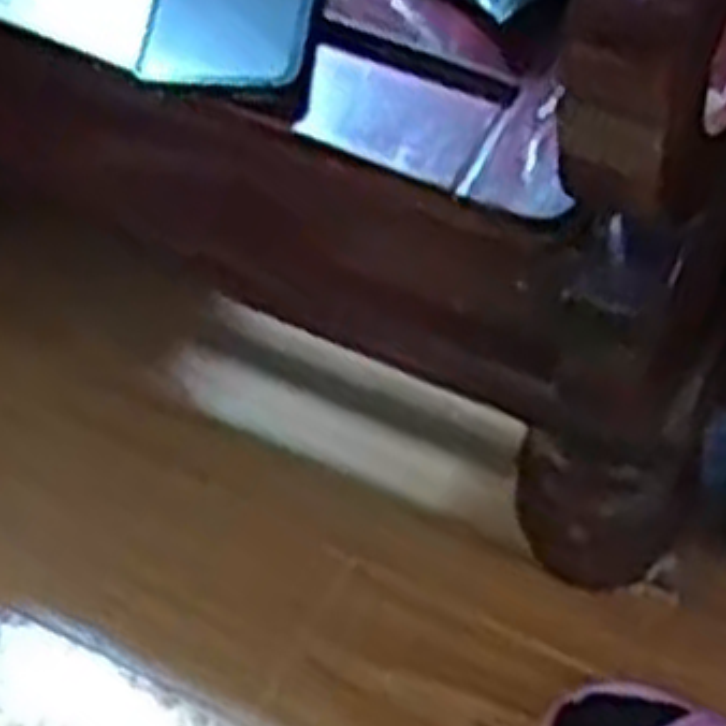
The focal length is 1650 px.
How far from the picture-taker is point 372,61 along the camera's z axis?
78.6 centimetres

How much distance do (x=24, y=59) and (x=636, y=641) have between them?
0.465m

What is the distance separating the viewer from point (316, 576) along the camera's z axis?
0.952 m

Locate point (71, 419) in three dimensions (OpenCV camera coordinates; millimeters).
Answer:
(-180, 35, 1038)

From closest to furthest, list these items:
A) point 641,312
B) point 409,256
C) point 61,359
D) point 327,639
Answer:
1. point 641,312
2. point 409,256
3. point 327,639
4. point 61,359

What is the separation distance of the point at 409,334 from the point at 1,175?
294 millimetres

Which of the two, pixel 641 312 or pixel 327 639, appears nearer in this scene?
pixel 641 312

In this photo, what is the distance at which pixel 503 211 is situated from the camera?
72.9 centimetres

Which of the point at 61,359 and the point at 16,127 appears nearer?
the point at 16,127

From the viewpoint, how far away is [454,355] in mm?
856

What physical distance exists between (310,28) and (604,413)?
23.6 centimetres

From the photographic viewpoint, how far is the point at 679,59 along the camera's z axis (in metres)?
0.606

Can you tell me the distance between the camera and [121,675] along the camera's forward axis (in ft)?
2.973

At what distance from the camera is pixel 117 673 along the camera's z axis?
90.7 centimetres

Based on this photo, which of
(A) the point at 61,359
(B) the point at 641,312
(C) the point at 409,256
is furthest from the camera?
(A) the point at 61,359

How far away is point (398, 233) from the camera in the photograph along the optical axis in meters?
0.797

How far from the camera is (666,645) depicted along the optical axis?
0.945 m

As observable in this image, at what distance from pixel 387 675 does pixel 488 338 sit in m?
0.213

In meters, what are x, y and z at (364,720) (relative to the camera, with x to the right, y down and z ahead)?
(0.001, 0.195, 0.906)

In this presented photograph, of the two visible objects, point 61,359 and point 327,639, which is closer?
point 327,639

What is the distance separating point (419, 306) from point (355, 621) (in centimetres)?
20.1

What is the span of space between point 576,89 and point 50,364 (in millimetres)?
561

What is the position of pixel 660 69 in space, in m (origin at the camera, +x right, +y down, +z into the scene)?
(0.110, -0.109, 0.603)
